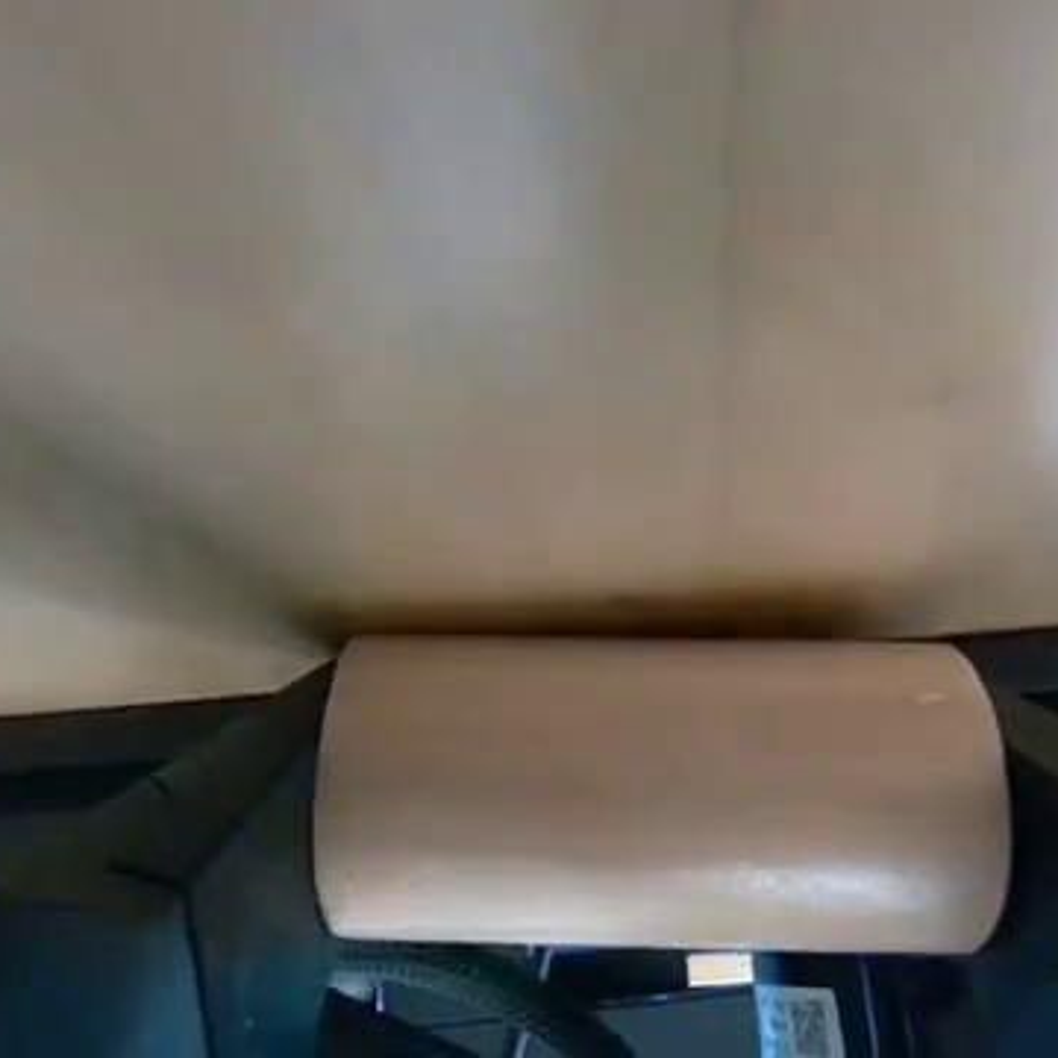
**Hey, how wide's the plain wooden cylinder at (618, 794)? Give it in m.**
It measures about 0.029 meters.

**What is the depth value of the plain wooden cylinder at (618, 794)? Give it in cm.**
Close to 8.8 centimeters.

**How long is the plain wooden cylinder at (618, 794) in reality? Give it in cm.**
It measures roughly 6.2 centimeters.

